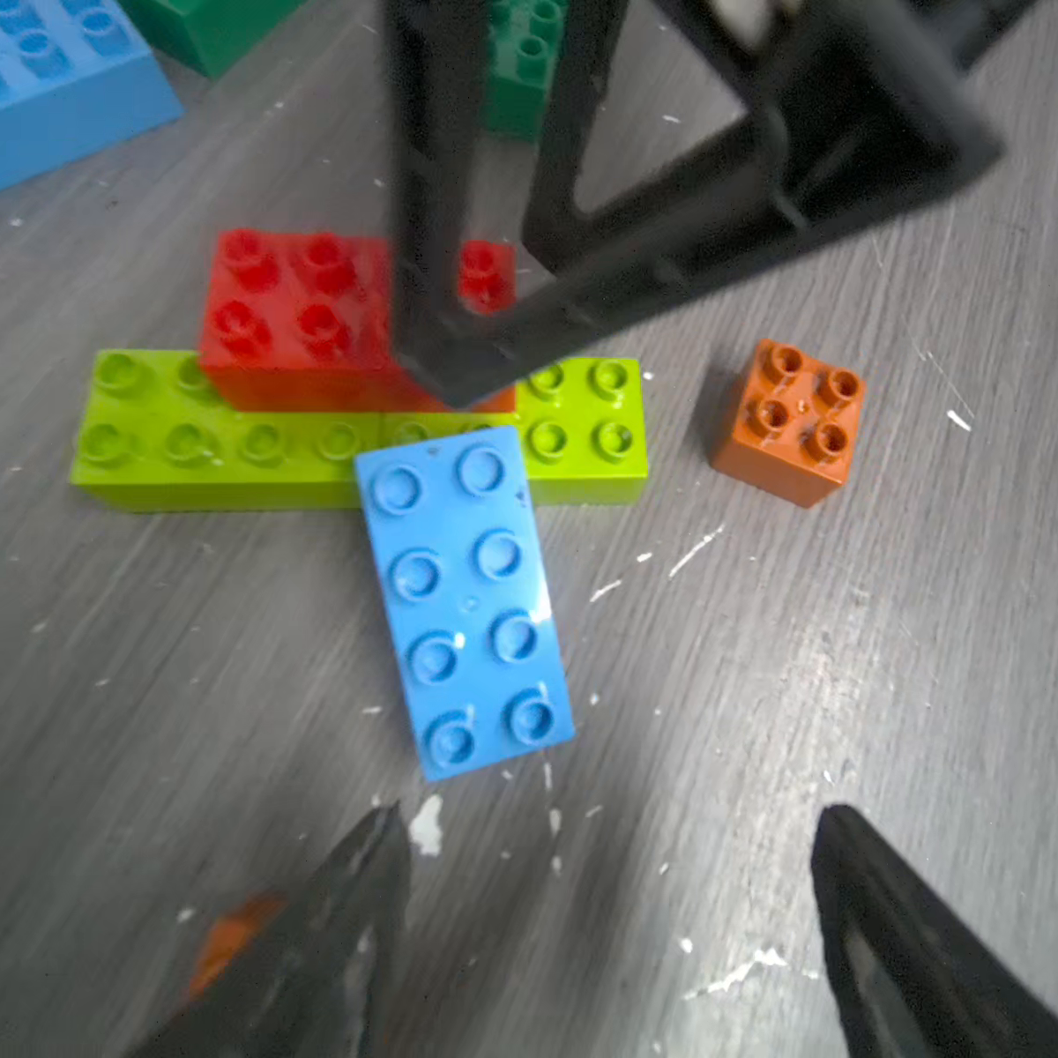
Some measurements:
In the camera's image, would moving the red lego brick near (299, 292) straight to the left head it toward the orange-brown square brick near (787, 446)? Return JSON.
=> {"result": "no"}
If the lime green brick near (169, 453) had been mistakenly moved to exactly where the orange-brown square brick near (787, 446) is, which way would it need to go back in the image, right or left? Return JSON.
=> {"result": "left"}
